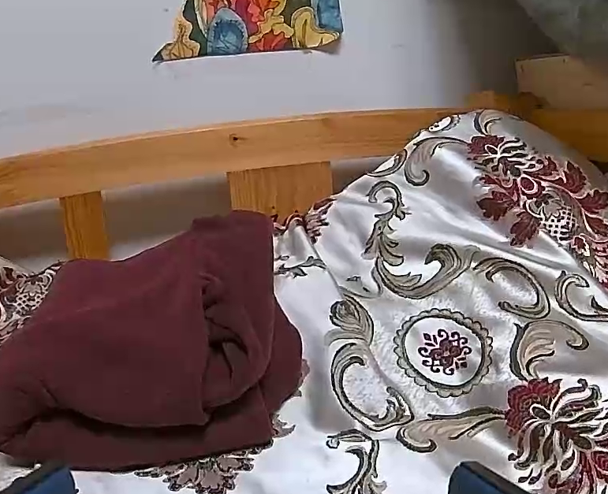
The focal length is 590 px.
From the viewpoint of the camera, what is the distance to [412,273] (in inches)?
18.74

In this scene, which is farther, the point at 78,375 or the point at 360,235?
the point at 360,235

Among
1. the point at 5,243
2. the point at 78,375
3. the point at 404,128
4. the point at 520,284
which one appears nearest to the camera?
the point at 78,375

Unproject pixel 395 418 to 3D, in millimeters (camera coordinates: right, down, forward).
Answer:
(61, 112, 371)

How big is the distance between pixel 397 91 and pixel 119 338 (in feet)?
1.747

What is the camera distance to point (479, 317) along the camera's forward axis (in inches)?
16.05

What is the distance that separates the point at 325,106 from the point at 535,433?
51.8 centimetres

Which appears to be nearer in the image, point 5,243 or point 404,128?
point 5,243

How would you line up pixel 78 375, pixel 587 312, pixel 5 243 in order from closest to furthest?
pixel 78 375
pixel 587 312
pixel 5 243

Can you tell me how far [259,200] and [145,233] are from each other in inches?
5.40

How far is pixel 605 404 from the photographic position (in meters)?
0.298

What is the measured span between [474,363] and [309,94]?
44.3 cm

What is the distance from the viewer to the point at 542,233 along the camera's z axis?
1.435ft

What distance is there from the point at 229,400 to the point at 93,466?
10.0cm

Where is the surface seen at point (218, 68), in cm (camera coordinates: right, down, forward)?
(-10.0, -22.1, 68.8)

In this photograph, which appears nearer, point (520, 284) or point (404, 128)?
point (520, 284)

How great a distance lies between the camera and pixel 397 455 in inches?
12.88

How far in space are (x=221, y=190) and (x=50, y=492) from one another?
572 millimetres

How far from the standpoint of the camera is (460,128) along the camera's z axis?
1.885 feet

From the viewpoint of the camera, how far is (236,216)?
1.576 feet

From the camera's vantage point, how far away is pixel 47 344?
0.342m

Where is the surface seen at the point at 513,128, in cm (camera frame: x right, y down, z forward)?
(21.1, -12.3, 55.8)

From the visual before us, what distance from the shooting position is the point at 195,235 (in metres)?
0.485
